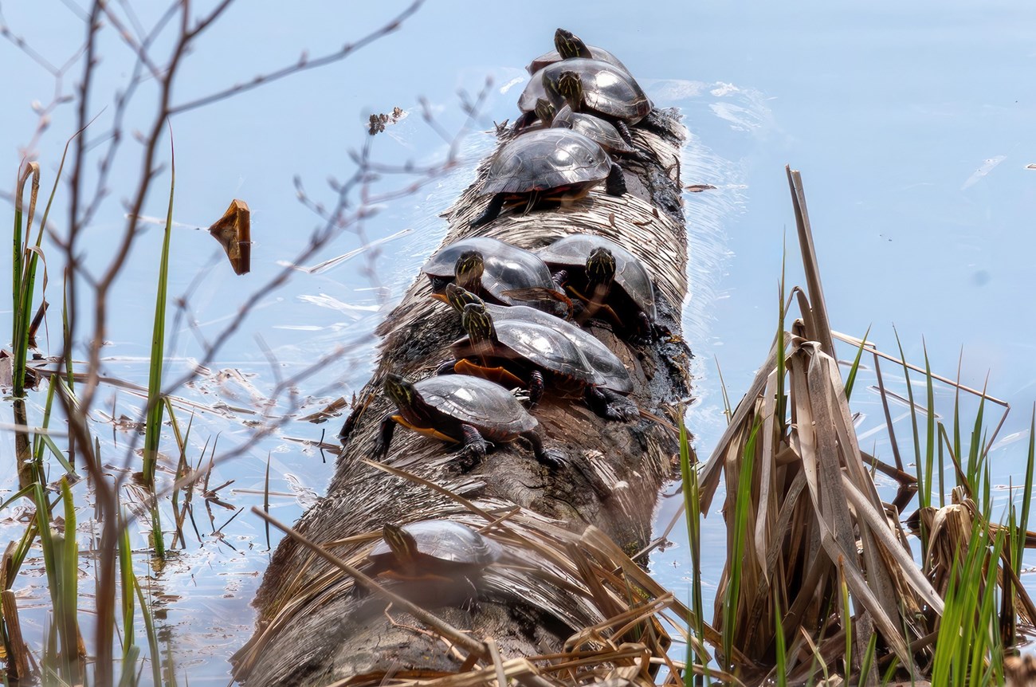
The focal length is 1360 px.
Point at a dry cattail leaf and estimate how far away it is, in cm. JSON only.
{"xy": [235, 235], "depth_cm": 147.9}
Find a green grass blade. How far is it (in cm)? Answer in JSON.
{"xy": [158, 361], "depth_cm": 97.3}
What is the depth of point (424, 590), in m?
0.924
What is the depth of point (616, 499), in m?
1.149
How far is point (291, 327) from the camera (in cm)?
170.5
